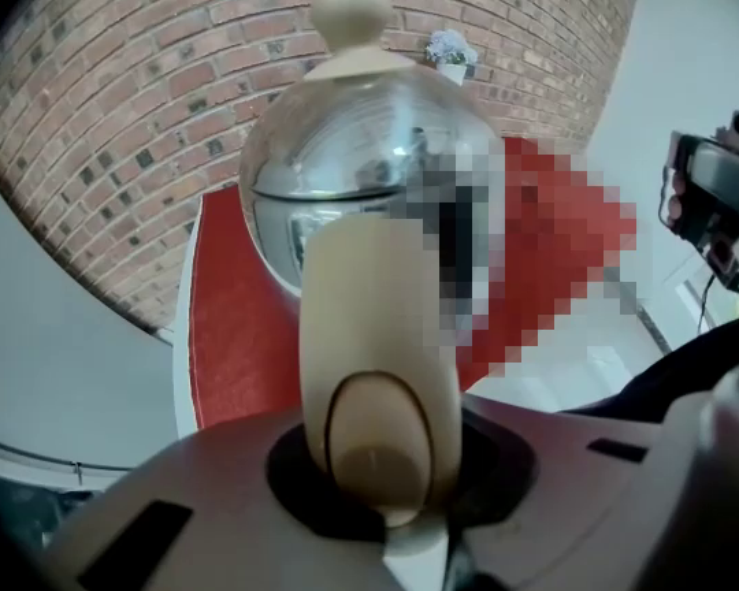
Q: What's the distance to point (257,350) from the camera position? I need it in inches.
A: 9.2 in
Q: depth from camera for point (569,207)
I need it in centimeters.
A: 33.9 cm
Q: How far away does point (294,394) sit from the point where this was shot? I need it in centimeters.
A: 20.6 cm
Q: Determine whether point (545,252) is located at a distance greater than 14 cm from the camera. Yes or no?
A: yes
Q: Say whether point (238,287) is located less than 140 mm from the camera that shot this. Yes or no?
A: no
